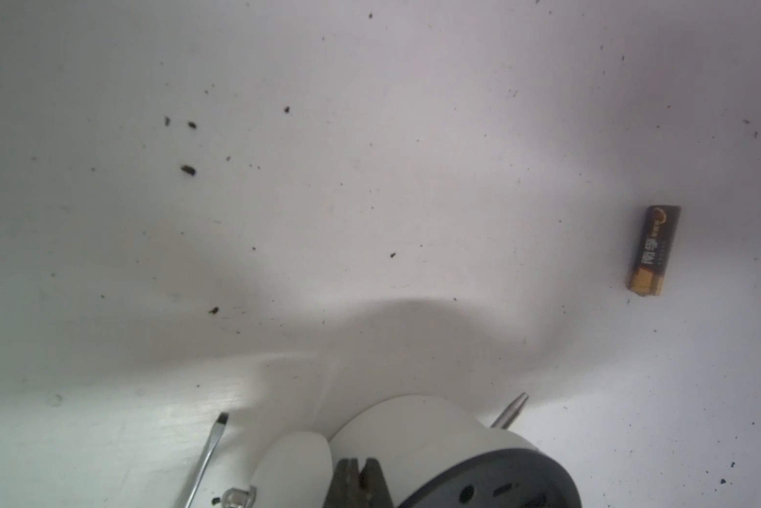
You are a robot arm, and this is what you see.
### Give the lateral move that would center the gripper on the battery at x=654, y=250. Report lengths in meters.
0.170 meters to the right, roughly.

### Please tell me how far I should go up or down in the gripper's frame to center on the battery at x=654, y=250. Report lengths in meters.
Shift 0.021 meters up.

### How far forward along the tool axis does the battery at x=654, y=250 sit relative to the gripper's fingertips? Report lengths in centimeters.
Approximately 11.6 centimeters.

